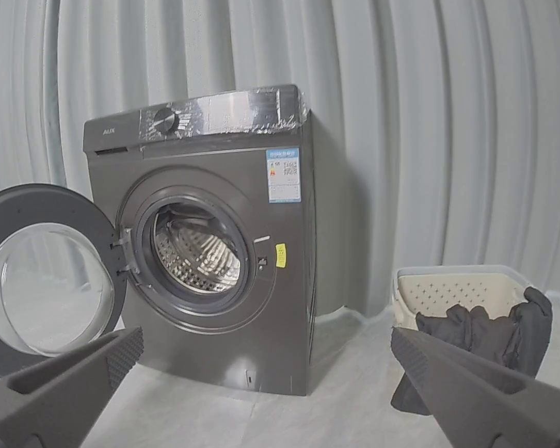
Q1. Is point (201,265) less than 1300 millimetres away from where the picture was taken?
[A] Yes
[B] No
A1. [A]

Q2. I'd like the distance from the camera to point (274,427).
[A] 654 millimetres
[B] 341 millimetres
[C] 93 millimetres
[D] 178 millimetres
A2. [A]

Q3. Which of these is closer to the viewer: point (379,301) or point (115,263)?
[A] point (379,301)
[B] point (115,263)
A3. [B]

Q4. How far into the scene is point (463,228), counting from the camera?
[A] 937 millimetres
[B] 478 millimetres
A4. [A]

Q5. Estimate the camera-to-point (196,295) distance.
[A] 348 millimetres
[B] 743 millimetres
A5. [B]

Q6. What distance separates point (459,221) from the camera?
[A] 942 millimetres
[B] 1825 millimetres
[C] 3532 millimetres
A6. [A]

